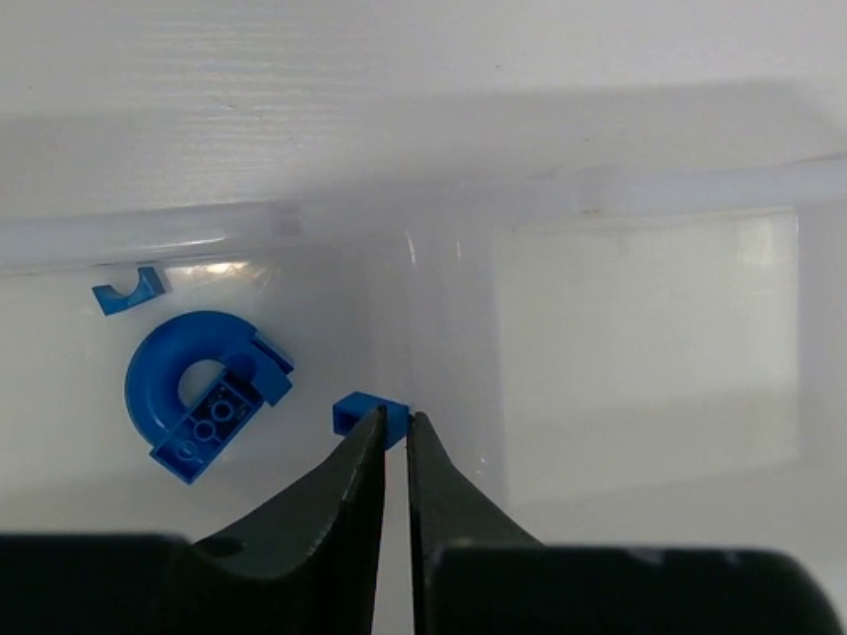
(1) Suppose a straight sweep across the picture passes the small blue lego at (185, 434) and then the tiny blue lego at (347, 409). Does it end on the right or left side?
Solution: right
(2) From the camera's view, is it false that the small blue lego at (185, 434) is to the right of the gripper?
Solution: yes
